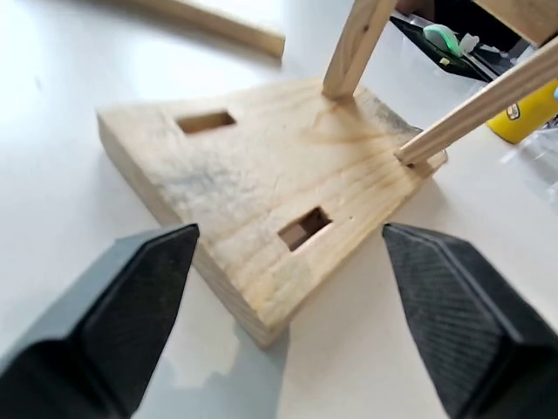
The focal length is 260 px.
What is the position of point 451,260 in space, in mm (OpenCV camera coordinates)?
(39, 9, 62)

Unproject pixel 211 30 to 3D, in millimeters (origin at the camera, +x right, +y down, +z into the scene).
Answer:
(-71, -194, 267)

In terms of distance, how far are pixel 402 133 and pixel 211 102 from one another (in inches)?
6.82

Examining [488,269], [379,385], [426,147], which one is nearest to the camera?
[488,269]

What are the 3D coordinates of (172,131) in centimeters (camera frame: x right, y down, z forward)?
(-5.9, -4.9, 14.1)

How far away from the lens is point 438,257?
6.5 centimetres

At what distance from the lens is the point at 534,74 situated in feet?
0.466

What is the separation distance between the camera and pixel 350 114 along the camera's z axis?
0.225 m

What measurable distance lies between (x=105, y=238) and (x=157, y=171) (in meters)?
0.040

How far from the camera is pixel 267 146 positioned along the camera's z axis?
163 millimetres

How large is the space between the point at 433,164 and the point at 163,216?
0.224 meters

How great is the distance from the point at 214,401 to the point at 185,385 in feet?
0.043

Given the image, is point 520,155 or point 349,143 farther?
point 520,155

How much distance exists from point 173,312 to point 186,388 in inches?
1.82

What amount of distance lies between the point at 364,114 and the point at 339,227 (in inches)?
5.45

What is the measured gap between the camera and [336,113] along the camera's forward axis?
219 mm

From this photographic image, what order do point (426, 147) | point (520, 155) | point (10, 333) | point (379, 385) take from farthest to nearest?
point (520, 155), point (426, 147), point (379, 385), point (10, 333)

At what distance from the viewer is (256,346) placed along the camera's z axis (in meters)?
0.121

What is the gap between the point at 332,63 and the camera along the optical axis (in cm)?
21.7

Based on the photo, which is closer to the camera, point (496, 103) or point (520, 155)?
point (496, 103)

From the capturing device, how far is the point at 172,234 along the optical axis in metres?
0.079

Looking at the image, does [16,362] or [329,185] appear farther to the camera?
[329,185]

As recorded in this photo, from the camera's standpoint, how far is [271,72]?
0.892ft
